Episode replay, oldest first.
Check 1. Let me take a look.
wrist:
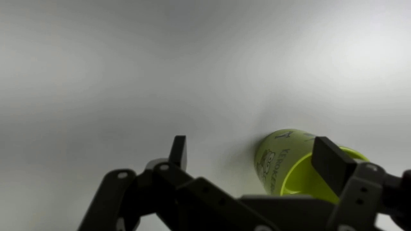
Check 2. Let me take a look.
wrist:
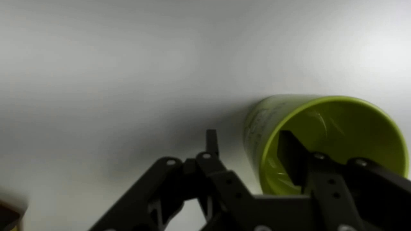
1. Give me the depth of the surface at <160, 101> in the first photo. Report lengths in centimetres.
~27.1 centimeters
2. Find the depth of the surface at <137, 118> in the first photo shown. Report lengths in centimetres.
~27.3 centimeters
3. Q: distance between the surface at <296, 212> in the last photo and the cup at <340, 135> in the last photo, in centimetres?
~12.9 centimeters
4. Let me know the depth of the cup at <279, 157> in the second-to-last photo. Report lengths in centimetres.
~21.9 centimeters
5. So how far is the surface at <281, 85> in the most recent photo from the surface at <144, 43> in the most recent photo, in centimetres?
~13.3 centimeters
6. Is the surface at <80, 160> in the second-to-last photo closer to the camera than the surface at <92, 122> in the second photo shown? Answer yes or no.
no
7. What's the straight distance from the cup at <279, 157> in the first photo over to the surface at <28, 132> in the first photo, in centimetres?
~27.9 centimeters
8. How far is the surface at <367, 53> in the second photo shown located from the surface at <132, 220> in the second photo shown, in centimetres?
~23.6 centimeters
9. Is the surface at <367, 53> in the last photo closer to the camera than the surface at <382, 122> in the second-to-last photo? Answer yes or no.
yes
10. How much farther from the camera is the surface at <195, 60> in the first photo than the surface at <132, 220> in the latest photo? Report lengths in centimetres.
18.3 centimeters
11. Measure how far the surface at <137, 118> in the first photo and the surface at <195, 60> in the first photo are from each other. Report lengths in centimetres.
~9.4 centimeters
